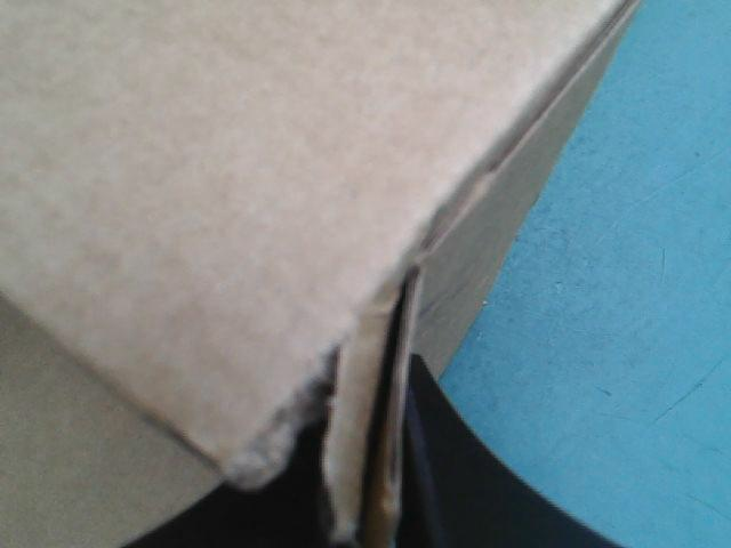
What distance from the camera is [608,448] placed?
0.237 meters

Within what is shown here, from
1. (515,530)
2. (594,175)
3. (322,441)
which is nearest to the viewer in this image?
(515,530)

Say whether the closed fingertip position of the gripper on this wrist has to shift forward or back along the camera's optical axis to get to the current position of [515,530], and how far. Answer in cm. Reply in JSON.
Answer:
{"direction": "back", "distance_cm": 6.0}

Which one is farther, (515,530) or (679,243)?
(679,243)

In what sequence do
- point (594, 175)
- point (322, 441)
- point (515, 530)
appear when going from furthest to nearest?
point (594, 175) > point (322, 441) > point (515, 530)

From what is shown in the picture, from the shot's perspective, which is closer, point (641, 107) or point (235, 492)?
point (235, 492)

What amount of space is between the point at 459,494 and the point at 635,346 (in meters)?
0.207

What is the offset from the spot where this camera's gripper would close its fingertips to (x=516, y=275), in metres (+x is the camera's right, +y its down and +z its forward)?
(0.070, -0.019, 0.140)

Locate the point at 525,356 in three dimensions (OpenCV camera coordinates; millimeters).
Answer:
(72, 49, 251)

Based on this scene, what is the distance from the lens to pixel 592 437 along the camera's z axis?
0.239 metres

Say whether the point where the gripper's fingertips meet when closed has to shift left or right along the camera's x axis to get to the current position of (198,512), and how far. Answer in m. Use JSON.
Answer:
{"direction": "left", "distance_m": 0.021}

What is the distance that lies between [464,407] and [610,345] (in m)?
0.070

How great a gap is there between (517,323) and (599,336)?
35 mm

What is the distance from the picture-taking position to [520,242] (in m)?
0.267

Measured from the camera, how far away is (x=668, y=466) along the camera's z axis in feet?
0.764

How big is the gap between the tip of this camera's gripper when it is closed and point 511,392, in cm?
14.3

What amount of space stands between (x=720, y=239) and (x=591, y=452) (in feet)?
0.374

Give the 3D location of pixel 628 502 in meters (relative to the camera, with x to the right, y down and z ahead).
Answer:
(0.107, 0.103, 0.230)

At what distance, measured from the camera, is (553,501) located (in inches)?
9.19

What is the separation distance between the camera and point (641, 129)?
27.9cm

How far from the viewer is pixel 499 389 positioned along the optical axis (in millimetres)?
248

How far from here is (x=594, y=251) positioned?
26.3 cm

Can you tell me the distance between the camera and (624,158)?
0.903 feet

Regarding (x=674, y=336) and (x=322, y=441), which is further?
(x=674, y=336)

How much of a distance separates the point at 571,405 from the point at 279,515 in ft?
0.679

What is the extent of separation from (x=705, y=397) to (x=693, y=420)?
11mm

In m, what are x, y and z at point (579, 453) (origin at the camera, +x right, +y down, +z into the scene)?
(0.090, 0.086, 0.237)
